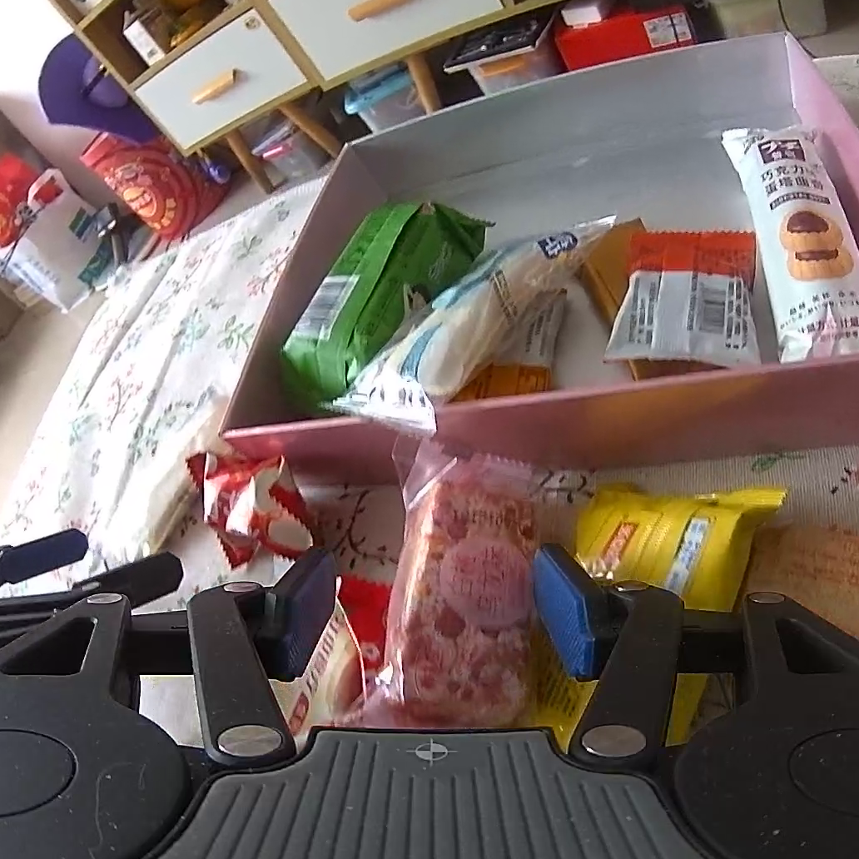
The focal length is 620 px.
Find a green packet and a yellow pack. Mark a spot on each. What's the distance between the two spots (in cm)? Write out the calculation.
Green packet: at (407, 250), depth ~ 24.8 cm
Yellow pack: at (689, 547), depth ~ 14.3 cm
Offset across the image ~ 12.4 cm
Depth offset = 24.8 - 14.3 = 10.5 cm
Straight-line distance = sqrt(offset across the image**2 + depth offset**2) = sqrt(12.4**2 + 10.5**2) = 16.2 cm
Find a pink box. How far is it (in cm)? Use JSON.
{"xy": [624, 137], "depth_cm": 29.0}
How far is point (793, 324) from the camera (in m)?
0.170
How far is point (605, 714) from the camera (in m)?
0.062
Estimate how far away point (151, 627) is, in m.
0.084
